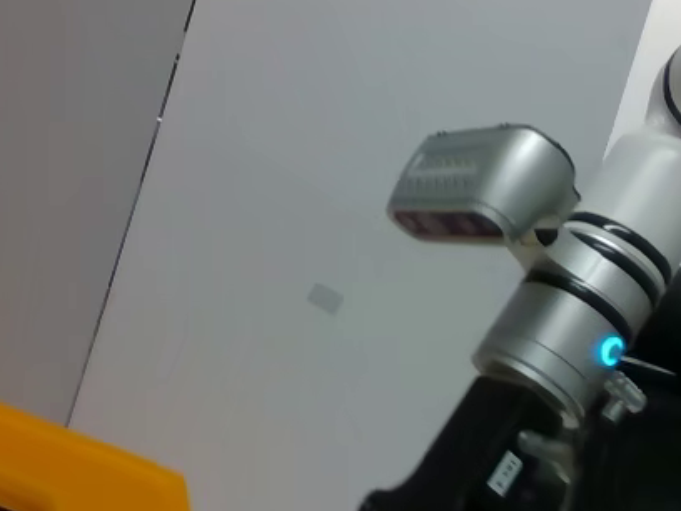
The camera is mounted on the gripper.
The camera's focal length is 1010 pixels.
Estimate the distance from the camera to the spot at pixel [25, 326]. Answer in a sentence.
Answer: It's about 32.7 in away.
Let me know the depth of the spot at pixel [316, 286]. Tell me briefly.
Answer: 36.1 in from the camera.
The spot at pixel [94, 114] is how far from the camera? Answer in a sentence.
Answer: It's roughly 33.1 in from the lens.
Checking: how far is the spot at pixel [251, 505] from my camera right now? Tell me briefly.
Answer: 35.9 in from the camera.
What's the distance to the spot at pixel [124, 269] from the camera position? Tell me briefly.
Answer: Around 36.9 in.
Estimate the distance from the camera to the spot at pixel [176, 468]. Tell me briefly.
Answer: Around 36.4 in.
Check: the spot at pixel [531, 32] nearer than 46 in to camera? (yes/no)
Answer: yes
